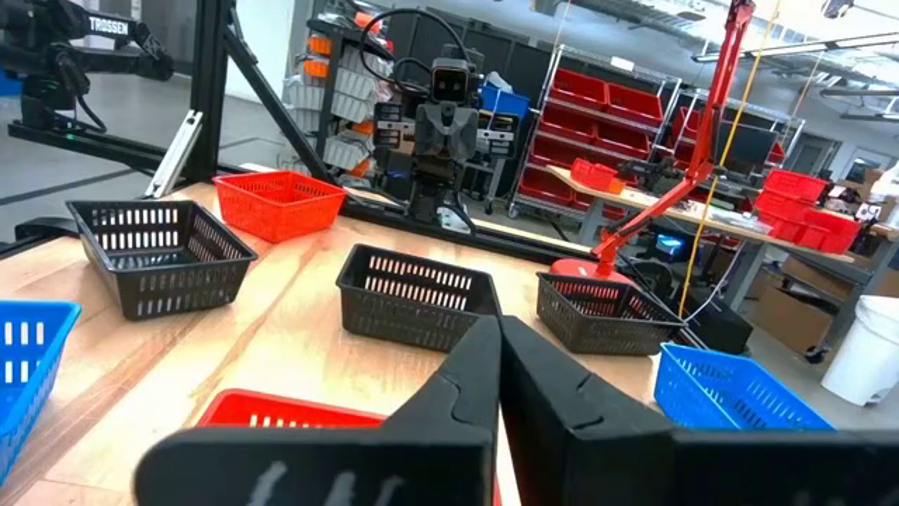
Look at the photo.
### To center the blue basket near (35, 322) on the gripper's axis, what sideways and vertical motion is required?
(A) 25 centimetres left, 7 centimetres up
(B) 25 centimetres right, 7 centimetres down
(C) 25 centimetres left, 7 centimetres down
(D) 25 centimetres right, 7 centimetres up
C

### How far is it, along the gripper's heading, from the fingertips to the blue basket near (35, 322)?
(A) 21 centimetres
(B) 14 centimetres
B

